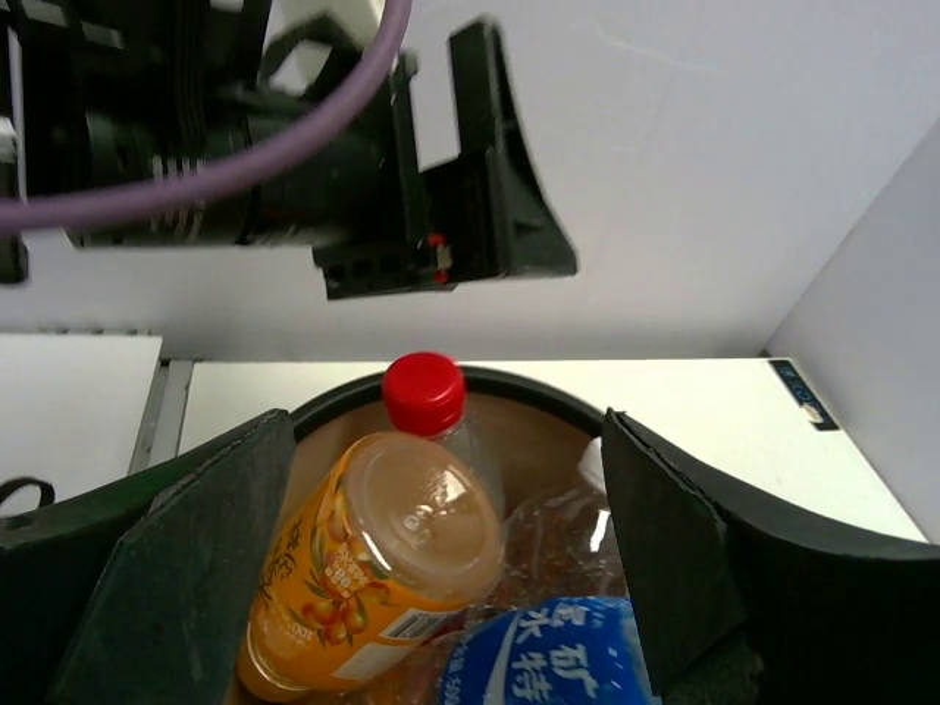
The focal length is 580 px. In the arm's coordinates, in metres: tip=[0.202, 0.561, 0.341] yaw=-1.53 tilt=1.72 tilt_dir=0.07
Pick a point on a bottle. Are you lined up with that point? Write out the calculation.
Bottle: pixel (392, 547)
Going straight down, the gripper lands at: (419, 523)
Gap right in the image ≈ -0.007 m
Gap up in the image ≈ -0.010 m
Image right, in the arm's axes = (cos(yaw), sin(yaw)) = (cos(-1.53), sin(-1.53)) = (0.041, -0.999)
Image up, in the arm's axes = (-sin(yaw), cos(yaw)) = (0.999, 0.041)
Move = gap right · image right + gap up · image up = -0.007 · (0.041, -0.999) + (-0.010) · (0.999, 0.041) = (-0.010, 0.007) m
Target = tip + move = (0.202, 0.561) + (-0.010, 0.007) = (0.192, 0.568) m
Distance to move = √((-0.010)² + 0.007²) = 0.012 m
Lined up (within 0.02 m)? 0.012 < 0.02, so yes
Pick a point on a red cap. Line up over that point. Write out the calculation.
Red cap: pixel (422, 385)
Going straight down, the gripper lands at: (419, 523)
Gap right in the image ≈ -0.004 m
Gap up in the image ≈ 0.059 m
Image right, in the arm's axes = (cos(yaw), sin(yaw)) = (cos(-1.53), sin(-1.53)) = (0.041, -0.999)
Image up, in the arm's axes = (-sin(yaw), cos(yaw)) = (0.999, 0.041)
Move = gap right · image right + gap up · image up = -0.004 · (0.041, -0.999) + 0.059 · (0.999, 0.041) = (0.059, 0.006) m
Target = tip + move = (0.202, 0.561) + (0.059, 0.006) = (0.261, 0.567) m
Distance to move = √(0.059² + 0.006²) = 0.059 m
Lined up already (within 0.02 m)? 0.059 ≥ 0.02, so no
